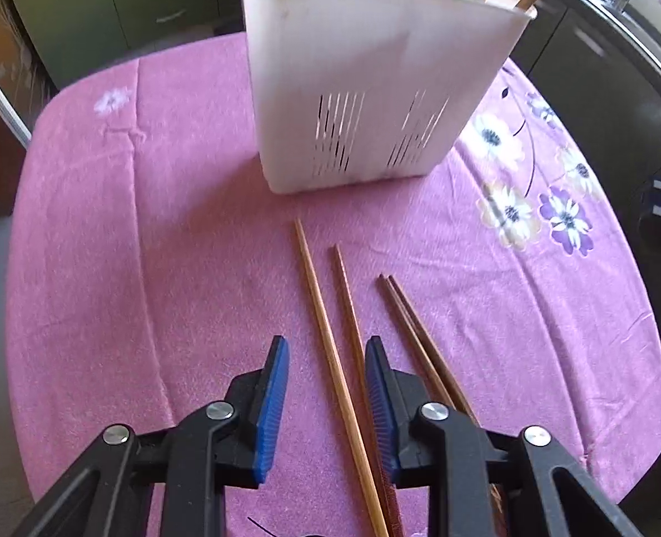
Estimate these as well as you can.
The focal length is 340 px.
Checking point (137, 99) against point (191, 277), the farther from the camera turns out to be point (137, 99).
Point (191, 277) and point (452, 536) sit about 207 mm from each other.
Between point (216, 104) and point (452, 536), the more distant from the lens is point (216, 104).
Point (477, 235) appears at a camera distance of 245 mm.
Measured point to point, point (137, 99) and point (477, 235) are 332 mm apart.
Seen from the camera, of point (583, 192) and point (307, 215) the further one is point (583, 192).
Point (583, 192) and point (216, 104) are 373 mm apart.
